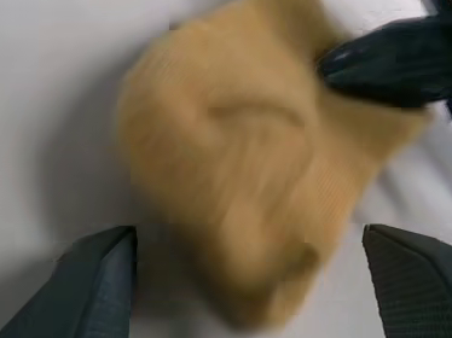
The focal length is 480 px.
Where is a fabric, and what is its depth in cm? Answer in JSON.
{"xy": [258, 161], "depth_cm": 11.3}
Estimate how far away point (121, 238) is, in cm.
9.3
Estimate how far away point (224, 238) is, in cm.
10.3
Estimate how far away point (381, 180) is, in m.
0.196
